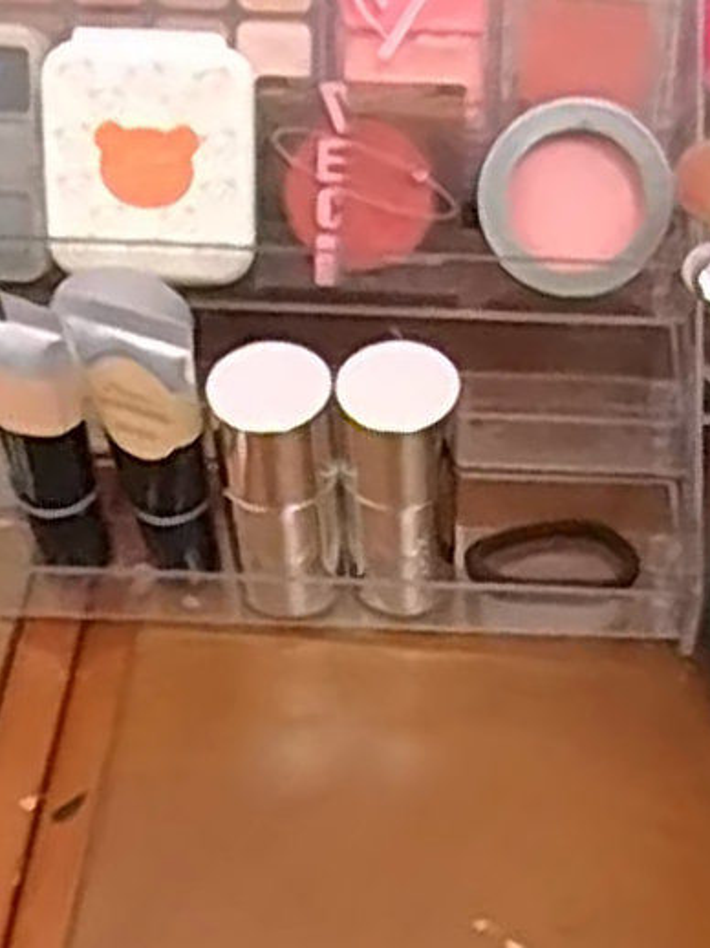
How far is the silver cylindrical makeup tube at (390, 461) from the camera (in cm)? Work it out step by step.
Edge pixels: (397, 339), (397, 617)
Physical span ≈ 6.4 cm
Span in pixels = 617 − 339 = 278 px
Focal length ≈ 1470 px
Depth = focal length × physical span / span in pixels = 1470 × 6.4 / 278 = 33.8 cm
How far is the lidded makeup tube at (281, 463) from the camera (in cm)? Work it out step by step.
Edge pixels: (265, 339), (281, 619)
Physical span ≈ 6.4 cm
Span in pixels = √((281 − 265)² + (619 − 339)²) = 280 px
Depth = focal length × physical span / span in pixels = 1470 × 6.4 / 280 = 33.6 cm
